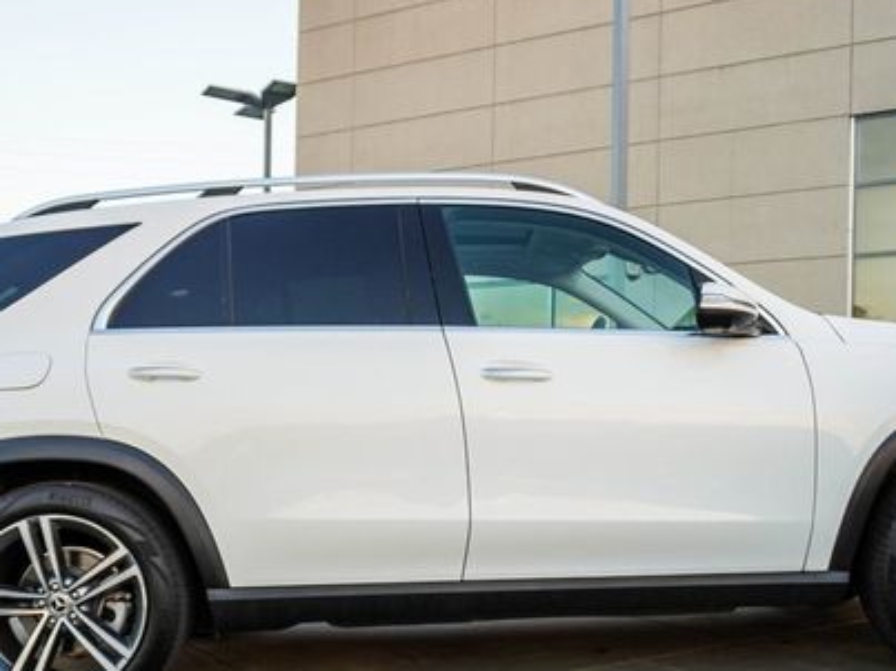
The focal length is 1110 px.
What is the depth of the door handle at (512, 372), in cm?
349.9
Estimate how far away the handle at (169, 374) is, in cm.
343.1
